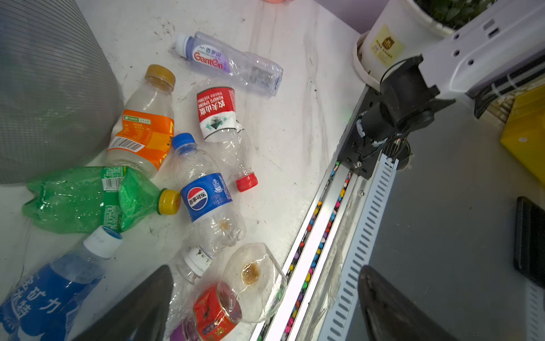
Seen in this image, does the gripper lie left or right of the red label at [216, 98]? Right.
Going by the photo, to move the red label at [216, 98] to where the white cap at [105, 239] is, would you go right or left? Left.
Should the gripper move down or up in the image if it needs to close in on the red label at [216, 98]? Up.
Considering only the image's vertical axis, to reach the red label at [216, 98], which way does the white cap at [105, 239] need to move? Up.
